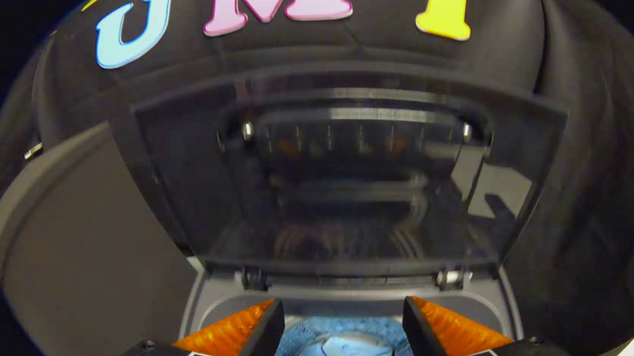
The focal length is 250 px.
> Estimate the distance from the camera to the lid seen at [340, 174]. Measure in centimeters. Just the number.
19.6
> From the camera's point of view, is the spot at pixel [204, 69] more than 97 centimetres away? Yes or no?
No.
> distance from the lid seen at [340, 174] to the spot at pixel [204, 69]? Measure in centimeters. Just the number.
59.3
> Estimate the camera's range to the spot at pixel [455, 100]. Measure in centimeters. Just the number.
15.3
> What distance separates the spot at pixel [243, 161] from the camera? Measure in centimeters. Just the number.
19.9
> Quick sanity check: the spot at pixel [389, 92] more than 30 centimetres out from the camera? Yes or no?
No.
